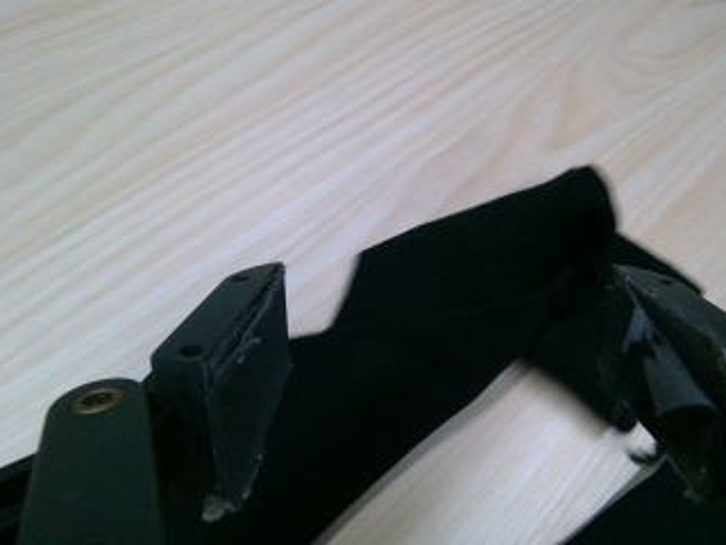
1. Range to the spot at (427,300), in inches? A rough figure will do. Say it as you would aloud.
seven inches
2. So how far away from us is the spot at (309,366) in this picture, in inches? A rough figure will do. Say it as you would aloud.
six inches
3. Quick one: depth of the spot at (123,371), in inches? A rough figure will do. Say it as you would aloud.
six inches
